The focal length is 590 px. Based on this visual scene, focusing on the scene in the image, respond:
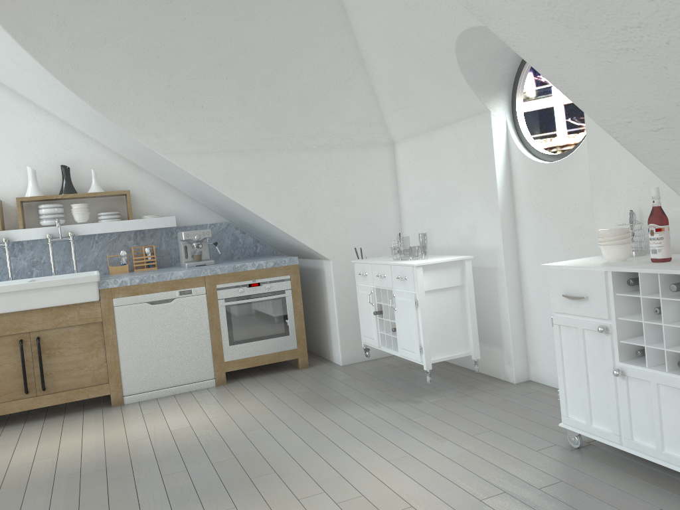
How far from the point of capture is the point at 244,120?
4.56 m

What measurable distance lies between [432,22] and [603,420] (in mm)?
2392

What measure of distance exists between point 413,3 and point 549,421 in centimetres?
254

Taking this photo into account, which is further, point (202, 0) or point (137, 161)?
point (137, 161)

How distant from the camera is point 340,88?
4.55m

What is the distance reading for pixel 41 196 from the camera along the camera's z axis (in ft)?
16.3

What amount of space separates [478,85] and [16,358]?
3762 mm

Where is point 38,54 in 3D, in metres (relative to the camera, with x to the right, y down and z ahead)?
(-1.87, -1.13, 3.65)

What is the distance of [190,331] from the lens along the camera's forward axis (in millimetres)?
4694

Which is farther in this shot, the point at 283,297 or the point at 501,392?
the point at 283,297

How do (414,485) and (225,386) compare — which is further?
(225,386)

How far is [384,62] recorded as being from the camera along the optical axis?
4.23 m

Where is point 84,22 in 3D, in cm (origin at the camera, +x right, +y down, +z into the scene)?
(-152, -128, 349)

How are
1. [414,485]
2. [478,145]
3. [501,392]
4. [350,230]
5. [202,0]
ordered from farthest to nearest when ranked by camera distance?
[350,230] > [478,145] > [501,392] > [202,0] > [414,485]

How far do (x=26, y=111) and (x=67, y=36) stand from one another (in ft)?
6.16

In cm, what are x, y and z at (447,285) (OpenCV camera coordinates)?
(73, 33, 396)

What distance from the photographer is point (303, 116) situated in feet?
15.4

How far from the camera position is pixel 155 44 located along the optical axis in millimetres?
3810

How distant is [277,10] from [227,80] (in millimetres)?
667

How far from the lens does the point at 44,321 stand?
14.1ft

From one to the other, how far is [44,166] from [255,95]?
214 cm

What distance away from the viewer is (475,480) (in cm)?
267

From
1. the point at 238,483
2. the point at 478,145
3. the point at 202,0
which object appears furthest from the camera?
the point at 478,145
